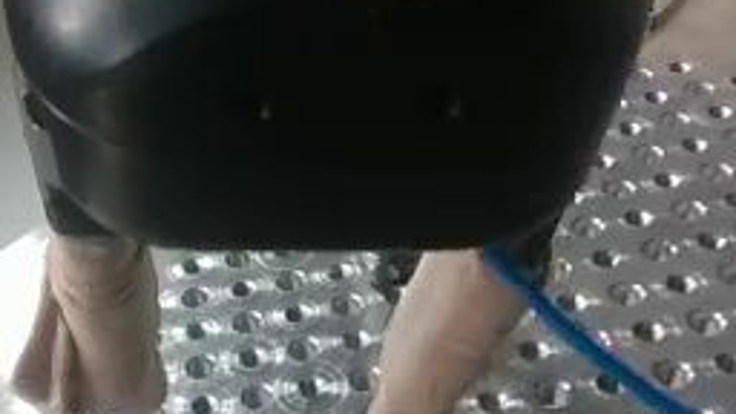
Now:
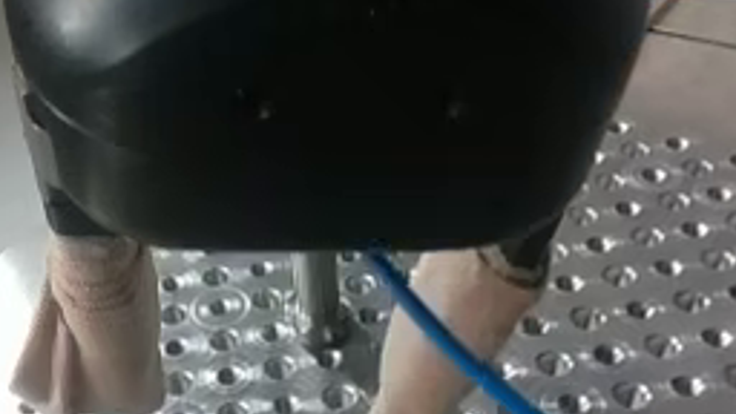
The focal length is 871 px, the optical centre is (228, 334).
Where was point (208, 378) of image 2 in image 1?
[230, 360]
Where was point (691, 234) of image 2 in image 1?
[734, 206]
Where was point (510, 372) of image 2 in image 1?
[545, 351]
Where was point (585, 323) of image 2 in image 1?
[623, 299]
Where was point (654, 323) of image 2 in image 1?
[695, 298]
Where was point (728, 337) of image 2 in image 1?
out of view
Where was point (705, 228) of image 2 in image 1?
out of view
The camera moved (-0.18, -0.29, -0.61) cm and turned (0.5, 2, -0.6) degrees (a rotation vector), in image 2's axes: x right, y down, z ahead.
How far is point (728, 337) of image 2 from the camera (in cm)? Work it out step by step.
In image 1: out of view, so can't triangulate
Estimated depth ≈ 22.8 cm
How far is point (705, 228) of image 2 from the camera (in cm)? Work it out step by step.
In image 1: out of view, so can't triangulate
Estimated depth ≈ 25.9 cm
